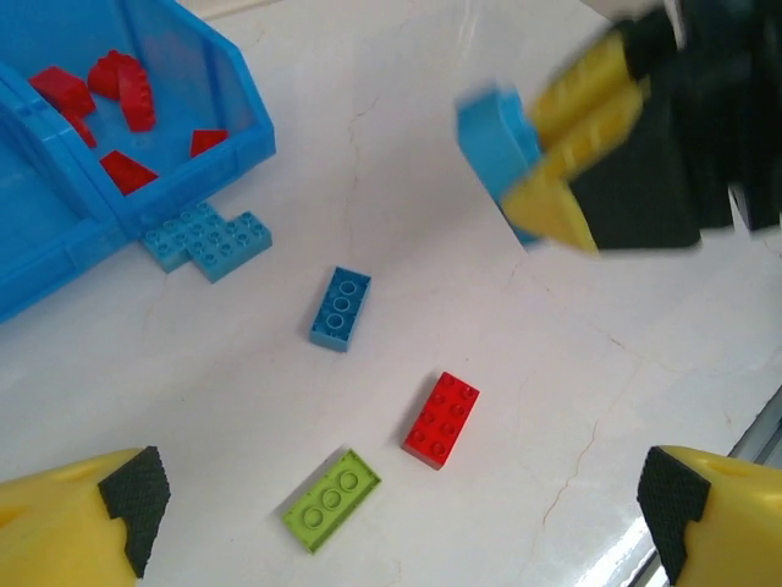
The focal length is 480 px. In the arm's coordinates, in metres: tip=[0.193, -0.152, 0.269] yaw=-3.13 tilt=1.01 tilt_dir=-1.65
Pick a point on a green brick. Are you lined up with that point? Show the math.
Green brick: at (315, 516)
Spot straight below the gripper: (347, 555)
Offset right in the picture ~ -0.022 m
Offset up in the picture ~ 0.022 m
Picture right, in the arm's axes = (cos(yaw), sin(yaw)) = (cos(-3.13), sin(-3.13)) = (-1.000, -0.012)
Picture up, in the arm's axes = (-sin(yaw), cos(yaw)) = (0.012, -1.000)
Move = offset right * picture right + offset up * picture up = -0.022 * (-1.000, -0.012) + 0.022 * (0.012, -1.000) = (0.022, -0.022) m
Goal = tip + move = (0.193, -0.152) + (0.022, -0.022) = (0.215, -0.174) m
Distance to move = sqrt(0.022**2 + (-0.022)**2) = 0.031 m
Lined up (within 0.02 m)? 0.031 >= 0.02, so no
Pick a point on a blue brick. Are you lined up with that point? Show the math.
Blue brick: at (335, 323)
Spot straight below the gripper: (347, 555)
Offset right in the picture ~ -0.016 m
Offset up in the picture ~ 0.162 m
Picture right, in the arm's axes = (cos(yaw), sin(yaw)) = (cos(-3.13), sin(-3.13)) = (-1.000, -0.012)
Picture up, in the arm's axes = (-sin(yaw), cos(yaw)) = (0.012, -1.000)
Move = offset right * picture right + offset up * picture up = -0.016 * (-1.000, -0.012) + 0.162 * (0.012, -1.000) = (0.018, -0.162) m
Goal = tip + move = (0.193, -0.152) + (0.018, -0.162) = (0.211, -0.314) m
Distance to move = sqrt(0.018**2 + (-0.162)**2) = 0.163 m
Lined up (within 0.02 m)? 0.163 >= 0.02, so no
